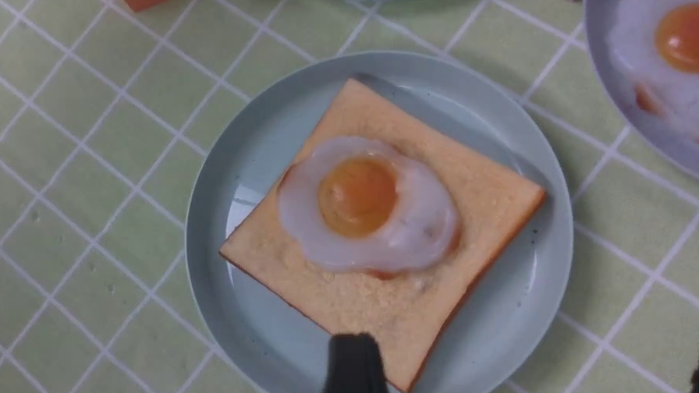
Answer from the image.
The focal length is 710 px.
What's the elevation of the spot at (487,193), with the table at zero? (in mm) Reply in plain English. Measured up from the table, the spot at (487,193) is at 19 millimetres.
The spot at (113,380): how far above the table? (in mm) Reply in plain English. The spot at (113,380) is 0 millimetres above the table.
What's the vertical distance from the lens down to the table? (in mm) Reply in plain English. The camera is 358 millimetres above the table.
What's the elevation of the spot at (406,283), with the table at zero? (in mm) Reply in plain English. Relative to the table, the height of the spot at (406,283) is 18 millimetres.
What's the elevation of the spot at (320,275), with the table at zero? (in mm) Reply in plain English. Relative to the table, the height of the spot at (320,275) is 17 millimetres.
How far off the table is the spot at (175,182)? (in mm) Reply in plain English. Measured up from the table, the spot at (175,182) is at 0 millimetres.
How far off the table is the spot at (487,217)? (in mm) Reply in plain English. Measured up from the table, the spot at (487,217) is at 19 millimetres.
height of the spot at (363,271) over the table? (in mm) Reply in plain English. Relative to the table, the height of the spot at (363,271) is 19 millimetres.
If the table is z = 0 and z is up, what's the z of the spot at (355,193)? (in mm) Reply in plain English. Relative to the table, the height of the spot at (355,193) is 28 millimetres.
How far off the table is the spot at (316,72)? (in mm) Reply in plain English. Relative to the table, the height of the spot at (316,72) is 16 millimetres.
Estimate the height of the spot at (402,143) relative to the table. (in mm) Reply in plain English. Relative to the table, the height of the spot at (402,143) is 18 millimetres.
